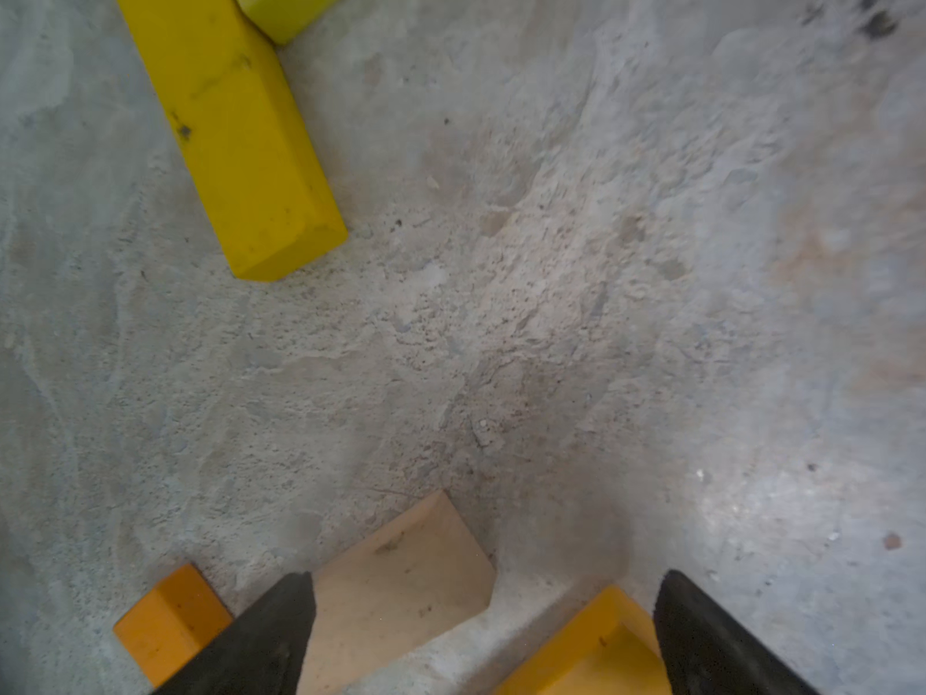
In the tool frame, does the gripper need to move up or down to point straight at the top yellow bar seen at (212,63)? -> up
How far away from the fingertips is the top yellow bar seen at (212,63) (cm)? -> 13.6 cm
